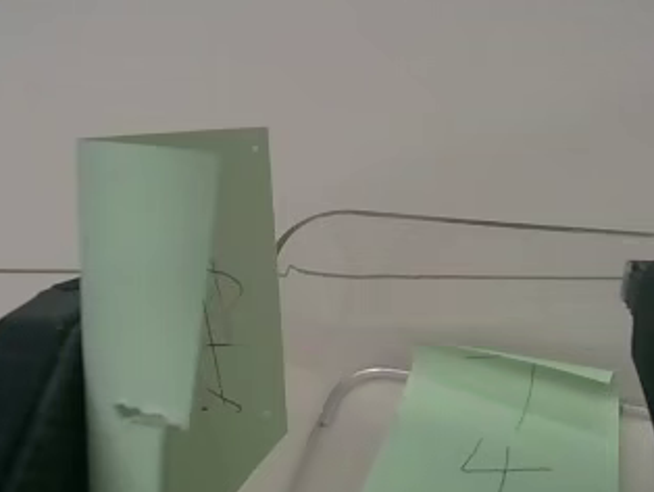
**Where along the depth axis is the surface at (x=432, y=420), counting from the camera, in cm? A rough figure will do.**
Somewhere near 22 centimeters.

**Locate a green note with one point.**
(x=186, y=315)

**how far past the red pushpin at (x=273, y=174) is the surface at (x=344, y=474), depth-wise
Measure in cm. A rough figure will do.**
The camera can't see the red pushpin from here.

